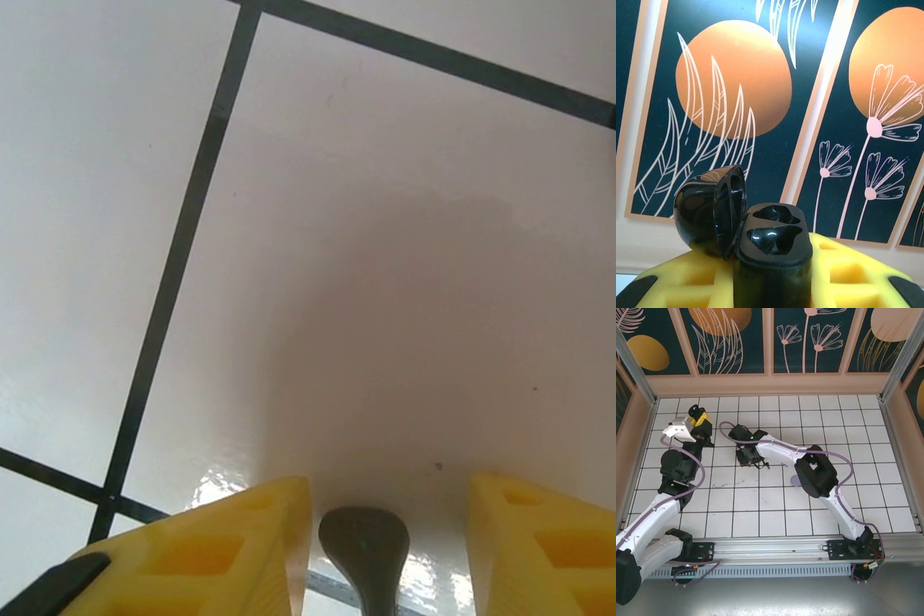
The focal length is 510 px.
What's the left-right, up-down, front-back correction to get the jaws on the black earbud near (364, 549)? left 0.004 meters, down 0.005 meters, back 0.007 meters
